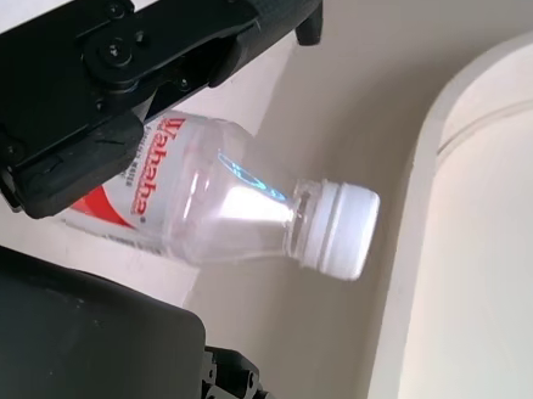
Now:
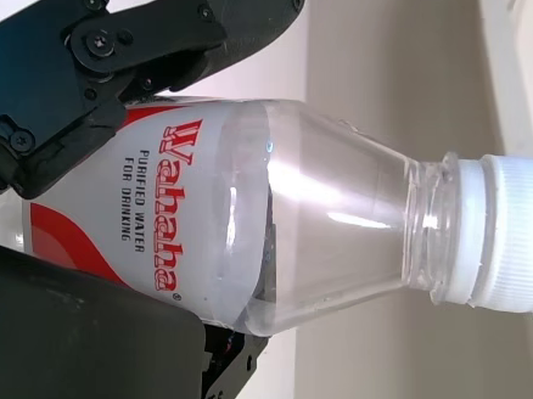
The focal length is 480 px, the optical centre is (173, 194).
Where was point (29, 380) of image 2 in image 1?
on the gripper
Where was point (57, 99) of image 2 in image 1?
moved
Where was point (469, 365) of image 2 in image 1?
out of view
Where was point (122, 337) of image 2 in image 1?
on the gripper
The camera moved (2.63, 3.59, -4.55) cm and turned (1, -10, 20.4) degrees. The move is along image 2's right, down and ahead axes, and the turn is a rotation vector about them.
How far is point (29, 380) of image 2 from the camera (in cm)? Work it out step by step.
In image 1: it moves with the camera, so can't triangulate
Depth ≈ 6.2 cm
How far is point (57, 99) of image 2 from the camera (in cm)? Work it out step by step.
In image 1: it moved, so can't triangulate
Depth ≈ 7.8 cm
